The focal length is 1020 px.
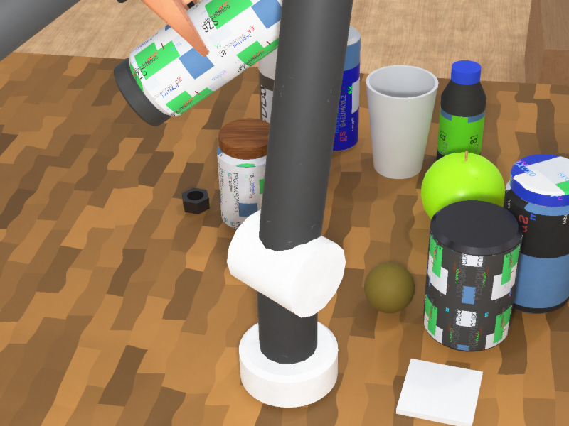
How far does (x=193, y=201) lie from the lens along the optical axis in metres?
1.032

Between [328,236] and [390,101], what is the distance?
0.489 ft

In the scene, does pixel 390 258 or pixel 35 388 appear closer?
pixel 35 388

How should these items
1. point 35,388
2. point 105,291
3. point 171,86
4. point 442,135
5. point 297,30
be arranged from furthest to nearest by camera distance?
point 442,135, point 105,291, point 35,388, point 171,86, point 297,30

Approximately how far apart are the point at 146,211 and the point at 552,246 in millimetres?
412

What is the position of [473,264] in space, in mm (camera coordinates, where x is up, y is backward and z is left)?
(-41, -805, -148)

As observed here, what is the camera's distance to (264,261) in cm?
75.1

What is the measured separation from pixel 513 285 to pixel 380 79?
318 mm

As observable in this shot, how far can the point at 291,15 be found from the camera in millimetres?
670

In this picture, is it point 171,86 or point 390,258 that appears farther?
point 390,258

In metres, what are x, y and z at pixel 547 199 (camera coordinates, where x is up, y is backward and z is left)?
(0.011, -0.827, -0.212)

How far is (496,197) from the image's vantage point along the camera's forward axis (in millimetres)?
963

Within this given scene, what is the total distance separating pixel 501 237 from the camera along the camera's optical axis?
0.810m

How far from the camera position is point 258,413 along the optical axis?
2.658 feet

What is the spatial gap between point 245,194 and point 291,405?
9.55 inches

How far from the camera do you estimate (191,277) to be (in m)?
0.952

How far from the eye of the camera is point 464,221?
2.718 ft
